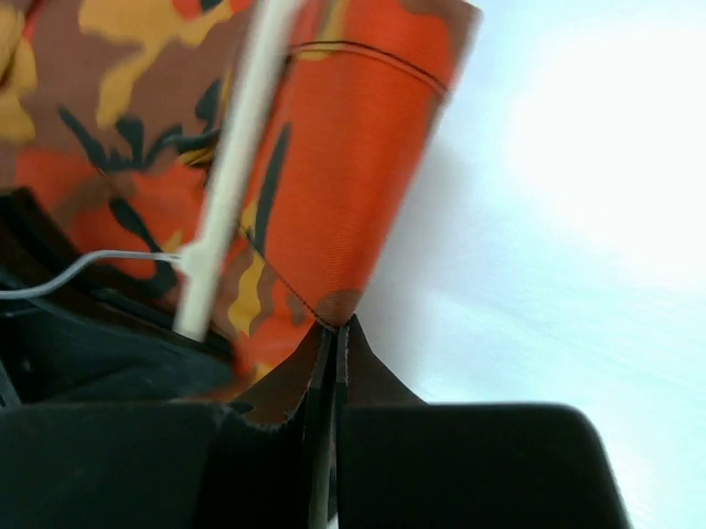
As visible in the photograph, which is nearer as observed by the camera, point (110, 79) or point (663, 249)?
point (663, 249)

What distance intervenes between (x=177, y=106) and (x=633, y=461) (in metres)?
0.325

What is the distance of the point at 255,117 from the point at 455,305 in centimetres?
14.0

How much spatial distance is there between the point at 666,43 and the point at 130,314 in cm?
27.4

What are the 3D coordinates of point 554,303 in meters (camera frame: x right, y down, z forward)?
(0.101, 0.018, 0.220)

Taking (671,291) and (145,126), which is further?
(145,126)

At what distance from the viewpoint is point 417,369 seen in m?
0.245

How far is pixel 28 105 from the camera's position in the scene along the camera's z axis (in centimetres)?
31.5

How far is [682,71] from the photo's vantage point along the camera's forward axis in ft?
0.648

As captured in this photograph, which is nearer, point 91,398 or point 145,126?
point 91,398

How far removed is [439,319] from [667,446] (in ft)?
0.406

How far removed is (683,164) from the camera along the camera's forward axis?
0.199 m

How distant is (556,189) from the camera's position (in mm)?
217

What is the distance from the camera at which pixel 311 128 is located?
13.2 cm

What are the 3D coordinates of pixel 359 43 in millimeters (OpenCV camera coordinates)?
(1, -62, 121)

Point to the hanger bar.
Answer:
(232, 187)

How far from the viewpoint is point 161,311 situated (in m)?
0.206

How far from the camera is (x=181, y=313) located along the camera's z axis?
8.14 inches
